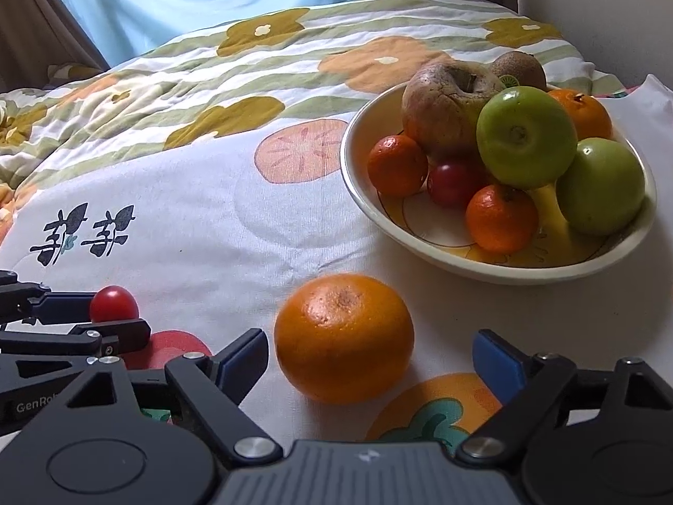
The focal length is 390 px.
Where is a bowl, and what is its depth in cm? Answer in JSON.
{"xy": [362, 193], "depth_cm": 19.9}
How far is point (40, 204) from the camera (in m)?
0.296
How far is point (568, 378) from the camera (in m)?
0.078
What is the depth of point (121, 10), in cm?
111.5
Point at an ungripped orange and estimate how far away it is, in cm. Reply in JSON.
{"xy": [344, 337], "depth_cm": 13.6}
